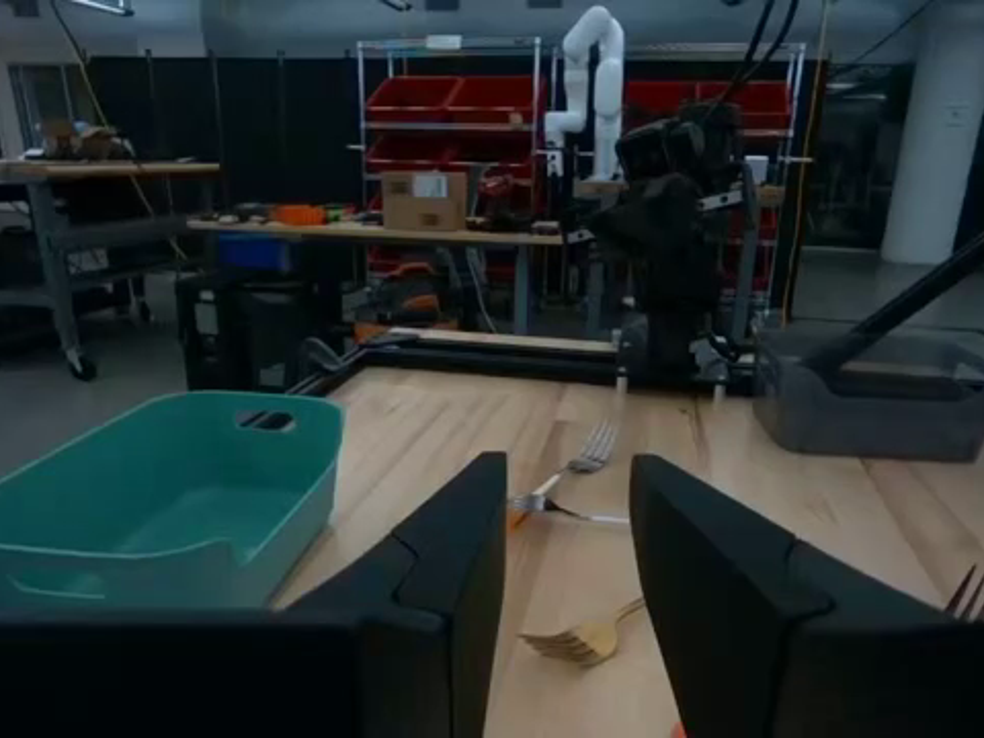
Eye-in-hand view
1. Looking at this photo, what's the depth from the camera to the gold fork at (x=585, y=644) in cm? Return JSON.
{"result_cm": 34}
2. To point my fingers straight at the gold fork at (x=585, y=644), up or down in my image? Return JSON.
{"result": "down"}
